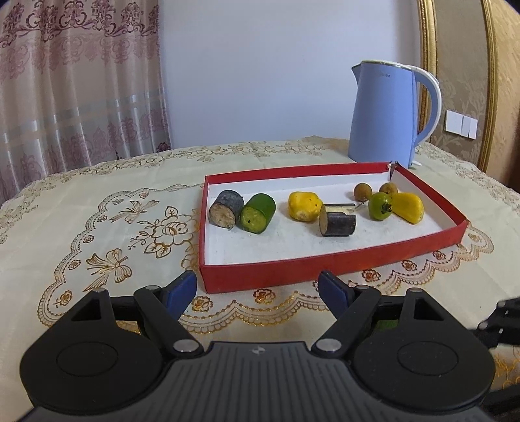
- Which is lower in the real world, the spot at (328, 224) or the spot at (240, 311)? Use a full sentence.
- The one that's lower is the spot at (240, 311).
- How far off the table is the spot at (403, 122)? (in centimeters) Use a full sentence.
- The spot at (403, 122) is 10.2 cm above the table.
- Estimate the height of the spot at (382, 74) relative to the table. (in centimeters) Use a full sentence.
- The spot at (382, 74) is 19.6 cm above the table.
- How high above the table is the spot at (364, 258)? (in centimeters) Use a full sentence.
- Relative to the table, the height of the spot at (364, 258) is 2.0 cm.
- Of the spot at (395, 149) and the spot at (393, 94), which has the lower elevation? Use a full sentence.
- The one that's lower is the spot at (395, 149).
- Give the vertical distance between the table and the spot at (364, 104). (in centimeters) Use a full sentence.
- Relative to the table, the height of the spot at (364, 104) is 12.5 cm.
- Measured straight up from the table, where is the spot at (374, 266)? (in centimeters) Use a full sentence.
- Relative to the table, the height of the spot at (374, 266) is 0.0 cm.
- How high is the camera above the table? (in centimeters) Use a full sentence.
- The lens's height over the table is 16.2 cm.
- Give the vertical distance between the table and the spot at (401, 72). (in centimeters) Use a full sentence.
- Measured up from the table, the spot at (401, 72) is at 20.9 cm.
